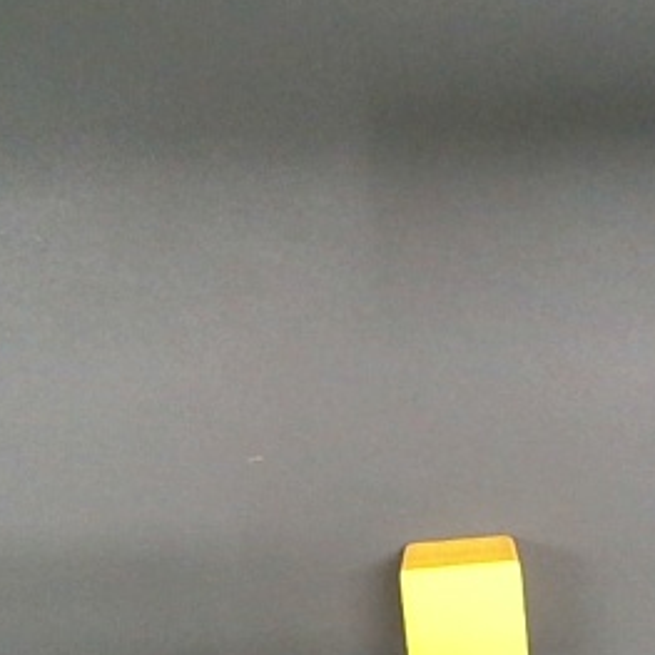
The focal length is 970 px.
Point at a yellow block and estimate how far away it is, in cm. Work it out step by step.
Pixel: (461, 591)
Edge pixels: (403, 615), (525, 604)
Apparent span = √((525 − 403)² + (615 − 604)²) = 122 px
Real span ≈ 5.1 cm
Distance = focal length × real span / apparent span = 970 × 5.1 / 122 = 40.5 cm
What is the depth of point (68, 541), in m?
0.458
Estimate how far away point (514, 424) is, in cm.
44.3
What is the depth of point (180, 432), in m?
0.450
